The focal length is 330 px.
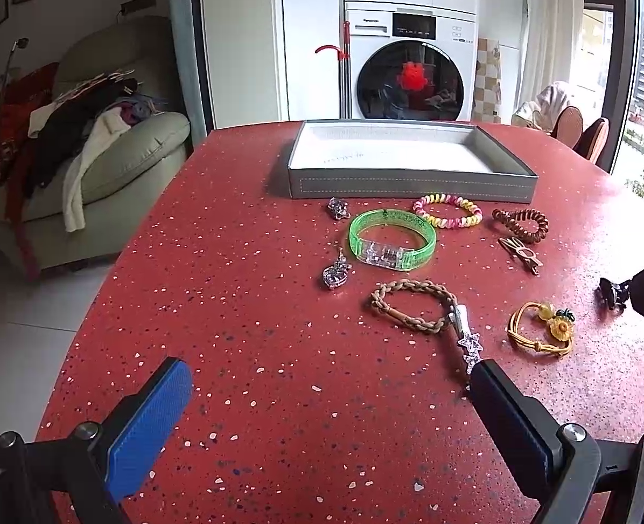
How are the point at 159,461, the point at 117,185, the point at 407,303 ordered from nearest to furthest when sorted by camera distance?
the point at 159,461 → the point at 407,303 → the point at 117,185

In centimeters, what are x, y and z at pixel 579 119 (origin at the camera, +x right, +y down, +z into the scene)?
(86.7, -48.5, 79.7)

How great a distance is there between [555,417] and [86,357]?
31.7cm

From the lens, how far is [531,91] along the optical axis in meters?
1.119

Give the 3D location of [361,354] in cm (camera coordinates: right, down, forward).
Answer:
(2.4, 5.7, 19.7)

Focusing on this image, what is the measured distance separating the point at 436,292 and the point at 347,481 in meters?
0.146

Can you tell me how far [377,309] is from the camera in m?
0.227

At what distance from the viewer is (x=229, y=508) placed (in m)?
0.125

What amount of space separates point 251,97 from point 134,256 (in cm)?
100.5

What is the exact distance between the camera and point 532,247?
27.6 centimetres

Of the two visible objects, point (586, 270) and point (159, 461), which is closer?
point (159, 461)

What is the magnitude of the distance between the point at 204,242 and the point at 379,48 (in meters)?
1.314

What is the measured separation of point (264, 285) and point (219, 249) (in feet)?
0.235

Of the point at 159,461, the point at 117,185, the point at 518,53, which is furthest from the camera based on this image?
the point at 518,53

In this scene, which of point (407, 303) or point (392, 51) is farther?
point (392, 51)

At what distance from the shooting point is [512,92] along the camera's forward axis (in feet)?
4.570

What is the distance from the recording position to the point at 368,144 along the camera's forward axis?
0.488 m

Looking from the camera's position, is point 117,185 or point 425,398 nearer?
point 425,398

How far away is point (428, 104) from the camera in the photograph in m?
1.340

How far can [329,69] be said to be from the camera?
4.263 feet

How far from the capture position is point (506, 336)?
198 millimetres

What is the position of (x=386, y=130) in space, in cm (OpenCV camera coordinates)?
(10.3, -21.1, 49.9)

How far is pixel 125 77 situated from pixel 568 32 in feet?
5.956
